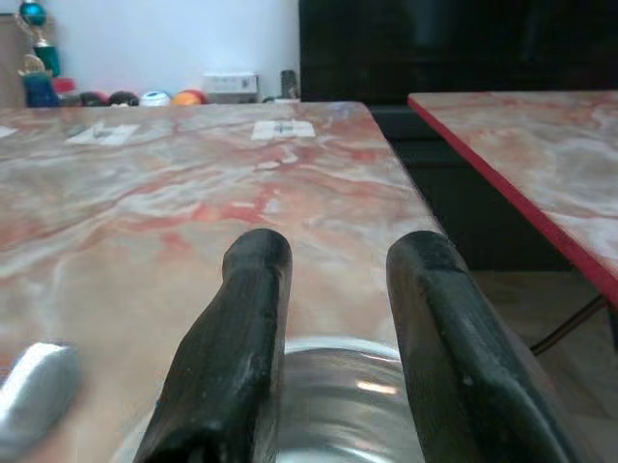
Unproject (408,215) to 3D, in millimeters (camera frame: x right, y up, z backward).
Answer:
(93, 16, -374)

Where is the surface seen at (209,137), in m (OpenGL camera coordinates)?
(-0.157, 0.146, -0.594)

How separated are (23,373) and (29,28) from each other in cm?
126.7

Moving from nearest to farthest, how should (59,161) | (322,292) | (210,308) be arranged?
1. (210,308)
2. (322,292)
3. (59,161)

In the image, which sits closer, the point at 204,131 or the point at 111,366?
the point at 111,366

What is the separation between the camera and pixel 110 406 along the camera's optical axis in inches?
7.92

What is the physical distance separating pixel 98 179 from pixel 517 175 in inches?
18.84

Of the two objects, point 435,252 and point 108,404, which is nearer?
point 435,252

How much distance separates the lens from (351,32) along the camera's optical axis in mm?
981

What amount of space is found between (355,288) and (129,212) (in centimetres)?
24.3

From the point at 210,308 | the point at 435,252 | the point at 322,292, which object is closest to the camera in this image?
the point at 210,308

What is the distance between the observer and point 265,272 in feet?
0.260

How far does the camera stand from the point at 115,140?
0.588 m

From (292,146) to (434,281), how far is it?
0.492 metres

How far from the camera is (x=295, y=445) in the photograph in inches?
6.61

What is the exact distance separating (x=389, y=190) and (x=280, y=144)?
8.05 inches

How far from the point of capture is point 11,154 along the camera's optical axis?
0.542 m

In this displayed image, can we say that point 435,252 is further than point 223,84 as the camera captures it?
No

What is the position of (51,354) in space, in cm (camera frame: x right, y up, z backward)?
(-13.6, -6.3, -20.2)

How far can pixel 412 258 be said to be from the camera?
0.092 m

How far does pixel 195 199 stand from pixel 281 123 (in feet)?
0.964

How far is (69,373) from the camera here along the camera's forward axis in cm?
20.1

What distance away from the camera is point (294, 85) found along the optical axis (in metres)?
1.177
